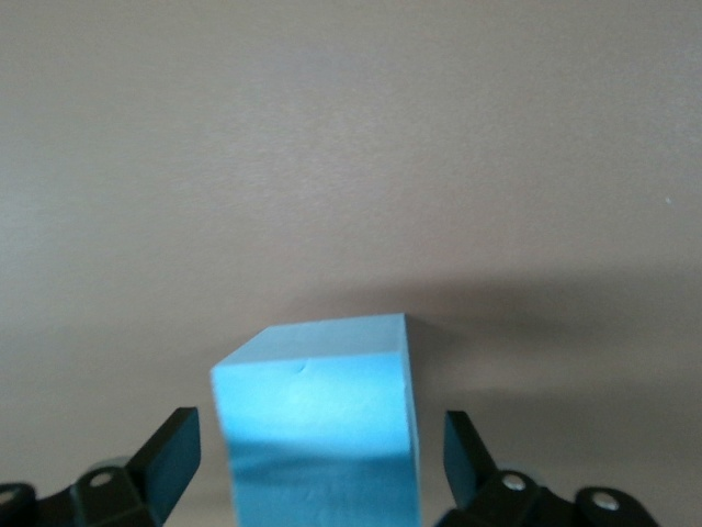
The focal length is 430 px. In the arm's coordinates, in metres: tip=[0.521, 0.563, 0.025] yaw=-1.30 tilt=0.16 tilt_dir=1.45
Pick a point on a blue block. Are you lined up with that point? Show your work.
Blue block: pixel (318, 417)
Going straight down, the gripper lands at: (325, 419)
Offset right in the image: about 0.005 m
Offset up in the image: about 0.015 m
Image right, in the arm's axes = (cos(yaw), sin(yaw)) = (cos(-1.30), sin(-1.30)) = (0.267, -0.964)
Image up, in the arm's axes = (-sin(yaw), cos(yaw)) = (0.964, 0.267)
Move = offset right * image right + offset up * image up = 0.005 * (0.267, -0.964) + 0.015 * (0.964, 0.267) = (0.016, -0.001) m
Goal = tip + move = (0.521, 0.563) + (0.016, -0.001) = (0.537, 0.562) m
Length of the move = sqrt(0.016^2 + (-0.001)^2) = 0.016 m
Lined up (within 0.02 m)? 0.016 < 0.02, so yes
